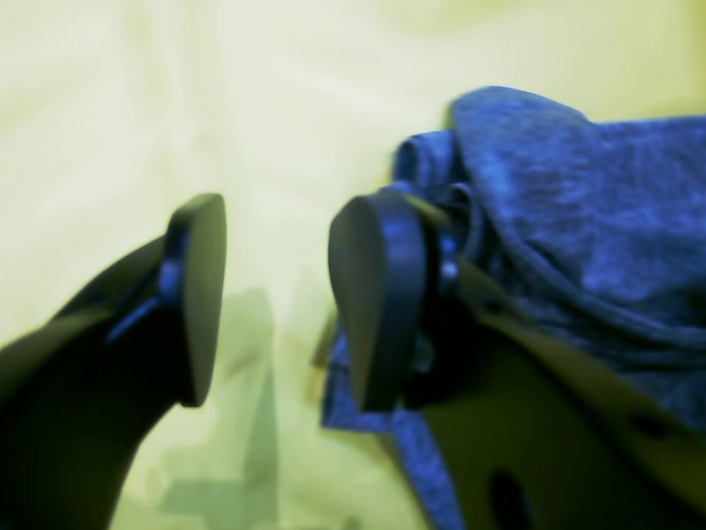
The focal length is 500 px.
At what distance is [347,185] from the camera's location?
20.5 centimetres

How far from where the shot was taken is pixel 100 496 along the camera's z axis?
7.7 cm

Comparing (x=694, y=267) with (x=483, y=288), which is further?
(x=694, y=267)

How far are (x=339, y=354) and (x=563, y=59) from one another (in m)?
0.16

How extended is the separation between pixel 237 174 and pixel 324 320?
0.07 metres

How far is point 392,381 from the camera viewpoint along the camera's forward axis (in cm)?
9.7

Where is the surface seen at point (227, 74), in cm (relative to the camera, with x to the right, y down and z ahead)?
(-5.0, -7.6, 19.1)

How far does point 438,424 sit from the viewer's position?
0.10 m

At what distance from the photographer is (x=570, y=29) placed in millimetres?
224

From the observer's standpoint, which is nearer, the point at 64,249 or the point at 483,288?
the point at 483,288

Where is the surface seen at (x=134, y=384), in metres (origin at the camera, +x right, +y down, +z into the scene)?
(-0.038, 0.021, 0.083)

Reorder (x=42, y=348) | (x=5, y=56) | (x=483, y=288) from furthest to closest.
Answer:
(x=5, y=56)
(x=483, y=288)
(x=42, y=348)

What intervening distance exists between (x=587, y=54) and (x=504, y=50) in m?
0.04

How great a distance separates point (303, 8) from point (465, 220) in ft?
0.35

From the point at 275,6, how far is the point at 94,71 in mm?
75

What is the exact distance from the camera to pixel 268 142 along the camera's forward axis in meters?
0.20

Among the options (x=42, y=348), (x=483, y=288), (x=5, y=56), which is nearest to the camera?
(x=42, y=348)

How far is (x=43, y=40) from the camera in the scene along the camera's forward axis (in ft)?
0.57

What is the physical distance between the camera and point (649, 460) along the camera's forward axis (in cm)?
5.7

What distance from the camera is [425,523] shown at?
8.48 inches

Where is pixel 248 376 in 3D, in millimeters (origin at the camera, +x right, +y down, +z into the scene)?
(-42, 45, 198)

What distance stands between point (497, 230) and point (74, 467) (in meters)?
0.17
